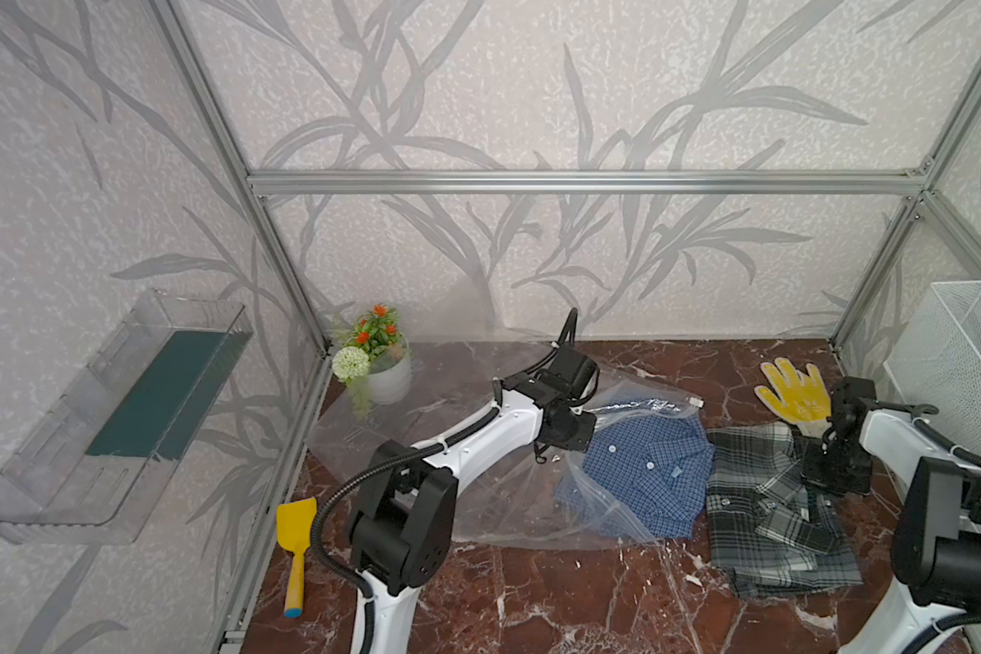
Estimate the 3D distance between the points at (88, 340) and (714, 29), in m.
0.938
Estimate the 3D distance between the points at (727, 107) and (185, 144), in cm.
85.1
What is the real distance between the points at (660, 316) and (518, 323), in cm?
32.0
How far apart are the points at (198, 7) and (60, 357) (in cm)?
52.6
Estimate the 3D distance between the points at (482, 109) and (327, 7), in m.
0.250
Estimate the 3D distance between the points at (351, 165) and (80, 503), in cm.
64.6
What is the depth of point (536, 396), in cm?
68.8
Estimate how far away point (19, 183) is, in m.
0.580
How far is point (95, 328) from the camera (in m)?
0.675
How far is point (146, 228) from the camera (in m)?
0.757
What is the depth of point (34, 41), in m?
0.594
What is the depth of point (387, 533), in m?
0.540
